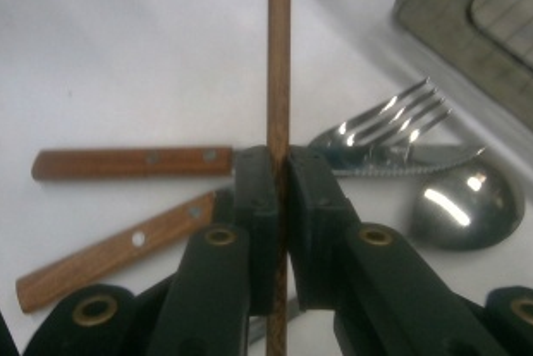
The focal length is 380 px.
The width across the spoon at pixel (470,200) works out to 3 cm.
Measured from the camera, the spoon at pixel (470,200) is 15 cm away.
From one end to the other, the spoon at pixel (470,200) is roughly 5 cm.
